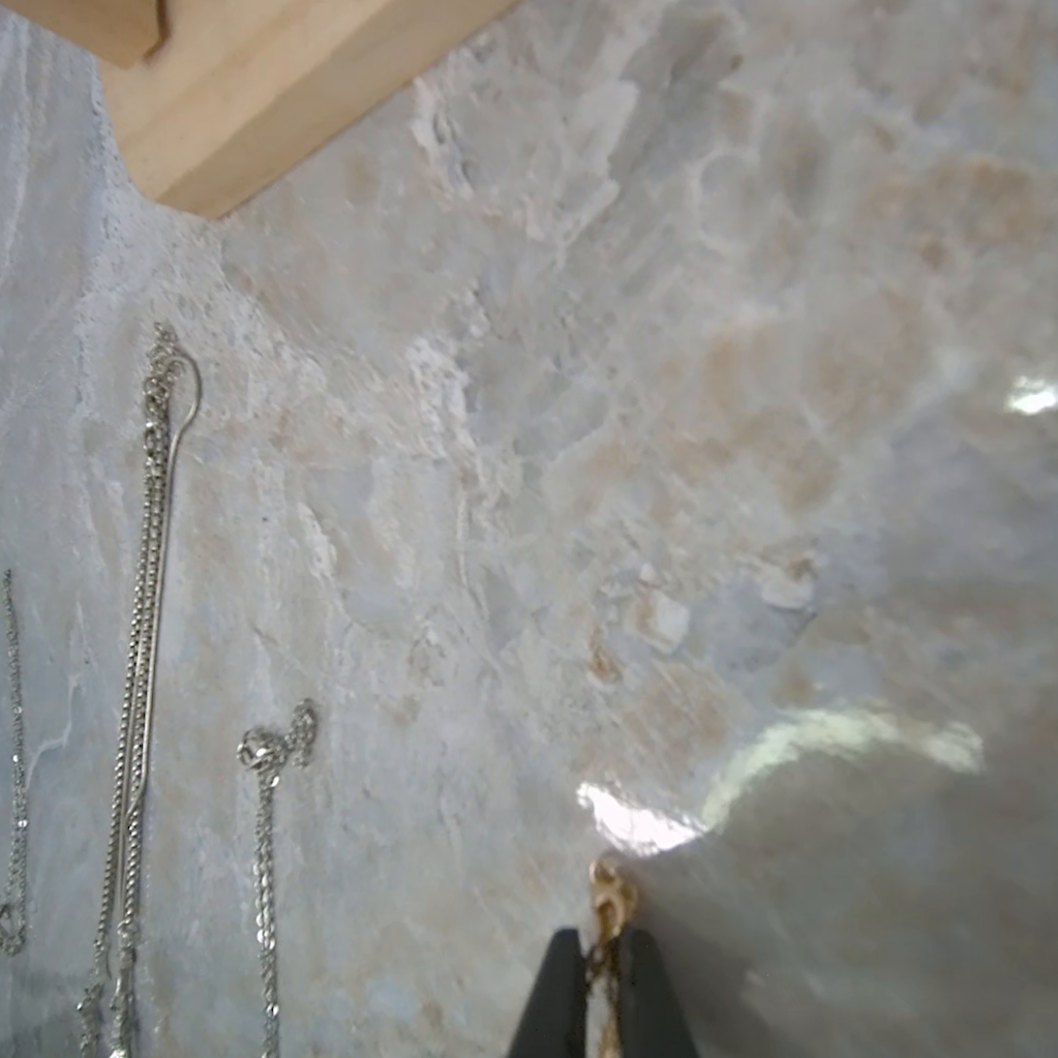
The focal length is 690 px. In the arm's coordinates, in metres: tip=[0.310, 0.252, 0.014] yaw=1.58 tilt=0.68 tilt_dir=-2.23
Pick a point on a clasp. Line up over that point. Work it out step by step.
Clasp: pixel (610, 896)
Going straight down, the gripper lands at: (616, 965)
Gap right in the picture ≈ -0.002 m
Gap up in the picture ≈ 0.008 m
Picture right, in the arm's axes = (cos(yaw), sin(yaw)) = (cos(1.58), sin(1.58)) = (-0.009, 1.000)
Picture up, in the arm's axes = (-sin(yaw), cos(yaw)) = (-1.000, -0.009)
Move = gap right × picture right + gap up × picture up = -0.002 × (-0.009, 1.000) + 0.008 × (-1.000, -0.009) = (-0.008, -0.002) m
Goal = tip + move = (0.310, 0.252) + (-0.008, -0.002) = (0.302, 0.250) m
Length of the move = √((-0.008)² + (-0.002)²) = 0.008 m
Lined up already (within 0.02 m)? 0.008 < 0.02, so yes
